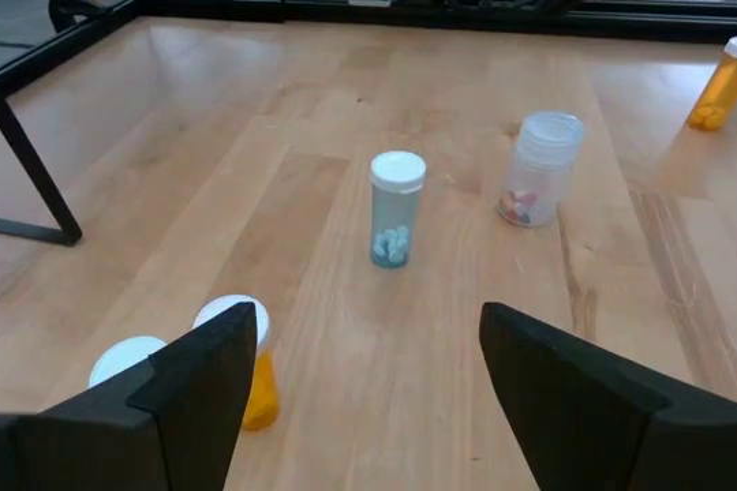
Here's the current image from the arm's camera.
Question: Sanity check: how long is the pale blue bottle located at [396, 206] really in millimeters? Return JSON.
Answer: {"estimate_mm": 65}

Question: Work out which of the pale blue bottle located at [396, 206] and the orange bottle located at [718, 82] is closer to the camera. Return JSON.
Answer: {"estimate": "pale blue bottle"}

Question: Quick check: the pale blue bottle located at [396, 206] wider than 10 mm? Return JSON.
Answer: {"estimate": true}

